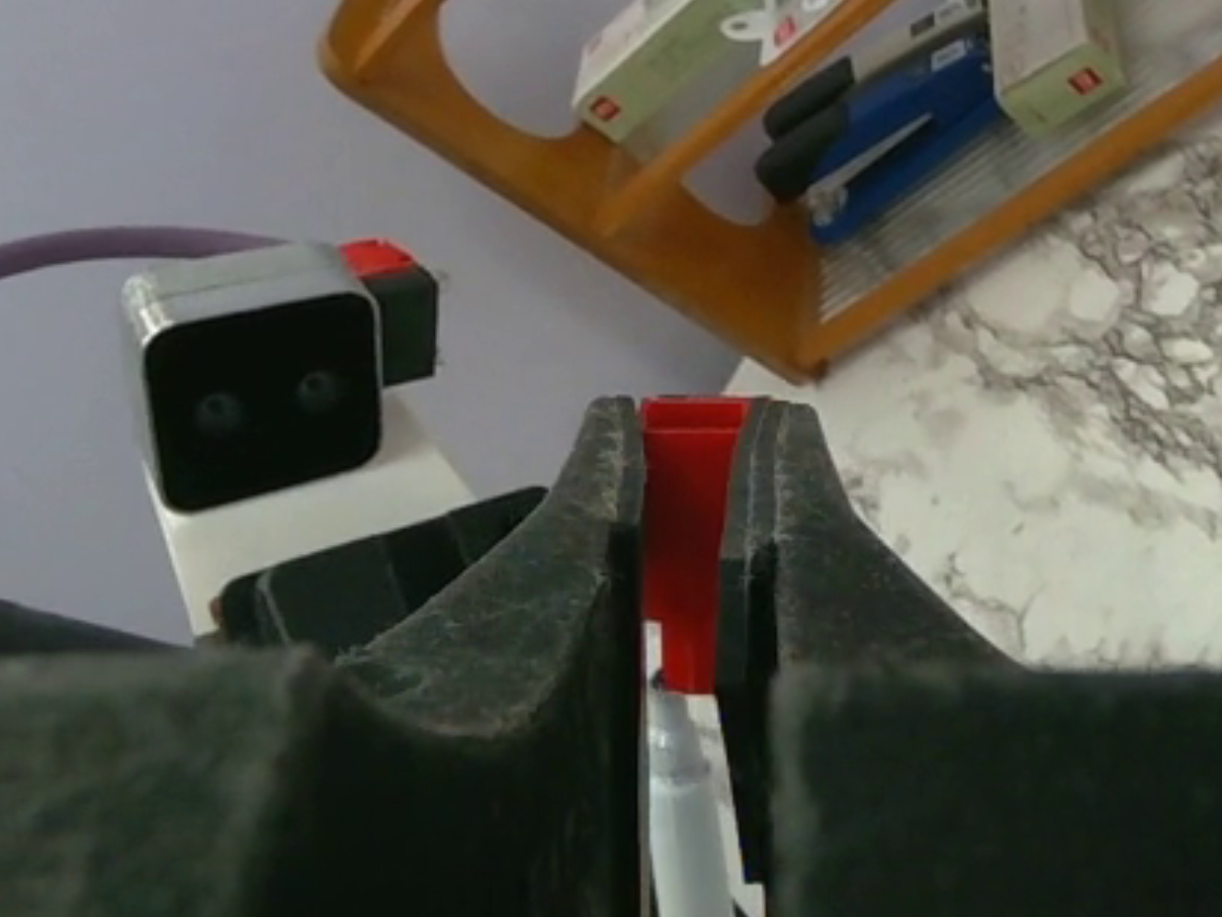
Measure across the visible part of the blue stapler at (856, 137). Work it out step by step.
Actual size ≈ 14.9 cm
Edge pixels: (771, 194), (988, 49)
Size in pixels = √((988 − 771)² + (194 − 49)²) = 261 px
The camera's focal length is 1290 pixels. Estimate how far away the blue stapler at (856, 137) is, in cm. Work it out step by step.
Distance from the camera = focal length × actual size ÷ size in pixels = 1290 × 14.9 ÷ 261 = 73.6 cm
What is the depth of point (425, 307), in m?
0.259
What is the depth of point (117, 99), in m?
0.637
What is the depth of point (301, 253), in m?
0.248
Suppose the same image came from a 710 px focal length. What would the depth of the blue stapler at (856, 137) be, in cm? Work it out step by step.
Distance from the camera = focal length × actual size ÷ size in pixels = 710 × 14.9 ÷ 261 = 40.5 cm
